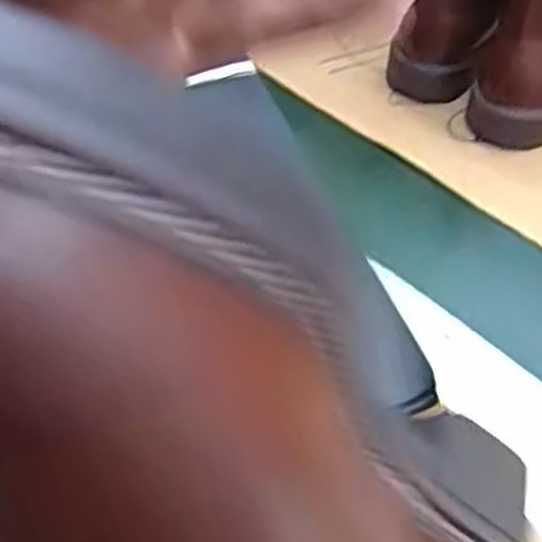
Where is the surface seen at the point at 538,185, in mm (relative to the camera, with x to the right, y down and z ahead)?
(209, -69, 684)

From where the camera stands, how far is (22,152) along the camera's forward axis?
9.3 centimetres

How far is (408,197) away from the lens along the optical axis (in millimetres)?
670

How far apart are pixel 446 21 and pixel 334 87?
118 millimetres

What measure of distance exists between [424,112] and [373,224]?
0.530 feet

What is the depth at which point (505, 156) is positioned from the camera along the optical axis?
71.1 centimetres

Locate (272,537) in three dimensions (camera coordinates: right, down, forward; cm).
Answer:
(0.0, 4.3, 14.3)

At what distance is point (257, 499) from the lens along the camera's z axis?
140mm

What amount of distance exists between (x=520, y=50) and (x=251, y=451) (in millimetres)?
600

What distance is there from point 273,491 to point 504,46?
0.598 meters

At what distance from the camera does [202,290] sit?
119 mm

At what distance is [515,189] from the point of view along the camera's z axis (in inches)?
26.87

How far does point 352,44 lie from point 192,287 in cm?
71.2

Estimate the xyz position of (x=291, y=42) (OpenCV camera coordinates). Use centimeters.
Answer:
(1.8, -21.2, 78.1)

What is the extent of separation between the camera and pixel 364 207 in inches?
25.47

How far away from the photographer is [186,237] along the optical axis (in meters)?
0.112

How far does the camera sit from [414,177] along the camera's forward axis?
686mm
